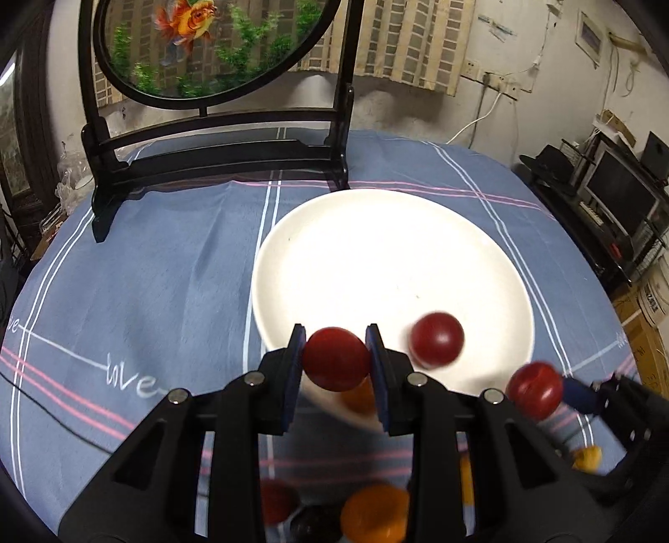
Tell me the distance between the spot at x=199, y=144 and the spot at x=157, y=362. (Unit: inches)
15.6
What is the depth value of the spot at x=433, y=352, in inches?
6.2
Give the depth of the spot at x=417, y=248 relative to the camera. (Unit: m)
0.264
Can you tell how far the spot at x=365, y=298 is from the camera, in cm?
22.0
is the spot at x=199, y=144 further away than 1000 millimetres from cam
no
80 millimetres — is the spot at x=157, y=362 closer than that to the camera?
no
